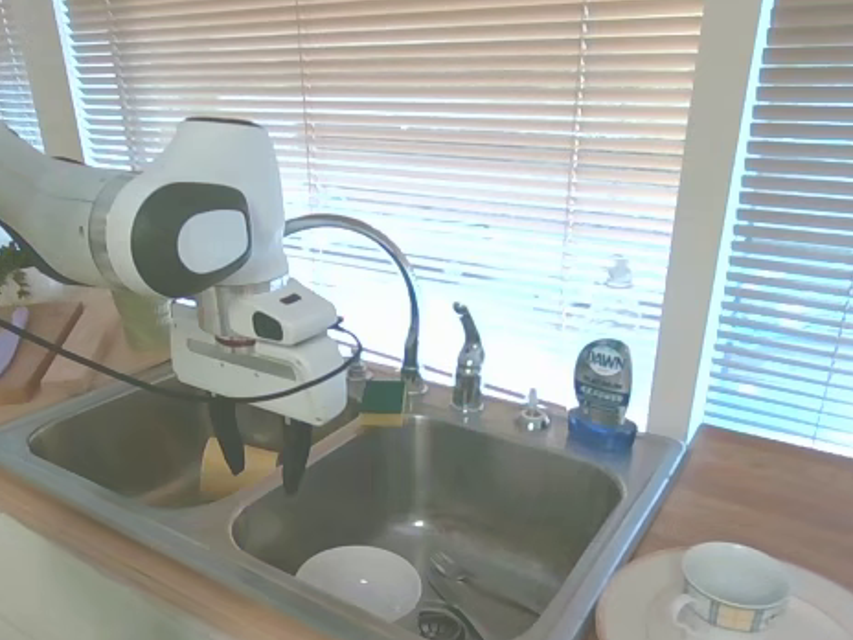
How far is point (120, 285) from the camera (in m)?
0.55
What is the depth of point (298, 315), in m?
0.62
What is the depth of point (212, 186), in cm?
54.6
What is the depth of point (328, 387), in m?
0.63
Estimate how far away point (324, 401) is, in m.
0.63
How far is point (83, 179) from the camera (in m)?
0.56
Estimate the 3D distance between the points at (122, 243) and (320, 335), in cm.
18.2
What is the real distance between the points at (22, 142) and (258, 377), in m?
0.26
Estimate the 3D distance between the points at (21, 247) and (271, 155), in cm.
21.3
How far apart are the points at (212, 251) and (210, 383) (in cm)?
19.8
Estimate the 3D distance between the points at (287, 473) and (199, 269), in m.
0.24
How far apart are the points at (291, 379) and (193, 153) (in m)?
0.20
